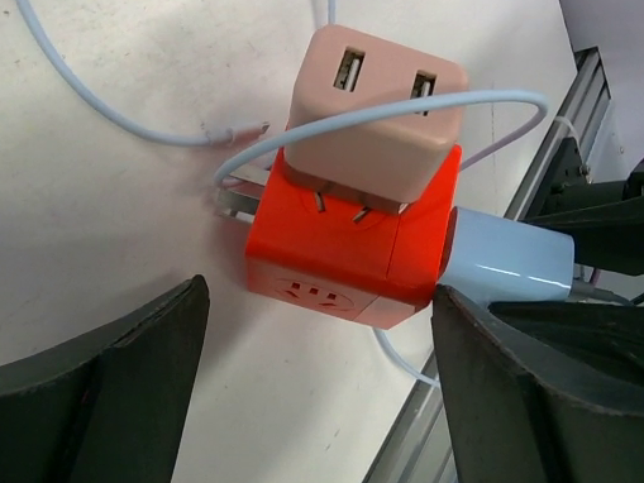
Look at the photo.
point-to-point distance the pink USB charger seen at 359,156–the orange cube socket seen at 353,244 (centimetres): 3.1
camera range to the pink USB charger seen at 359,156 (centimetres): 12.9
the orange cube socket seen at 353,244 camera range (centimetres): 15.0
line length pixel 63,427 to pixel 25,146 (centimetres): 10.3
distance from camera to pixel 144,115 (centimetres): 17.3
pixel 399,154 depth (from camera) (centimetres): 12.4
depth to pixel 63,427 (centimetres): 7.5
